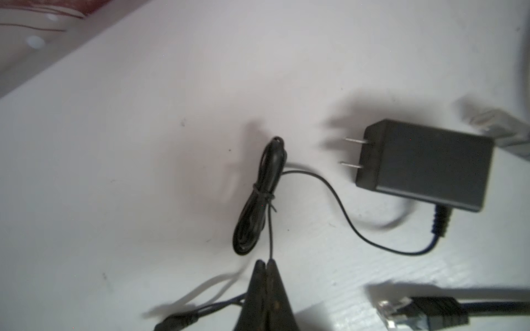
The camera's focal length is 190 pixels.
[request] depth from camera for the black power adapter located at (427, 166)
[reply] 91mm.
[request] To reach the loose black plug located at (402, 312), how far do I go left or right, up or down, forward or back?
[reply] 77mm to the right, 28mm down and 5mm back from the fingertips.
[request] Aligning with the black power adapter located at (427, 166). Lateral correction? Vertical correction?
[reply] Adjust 81mm to the right and 45mm up.
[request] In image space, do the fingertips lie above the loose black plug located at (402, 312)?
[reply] Yes.
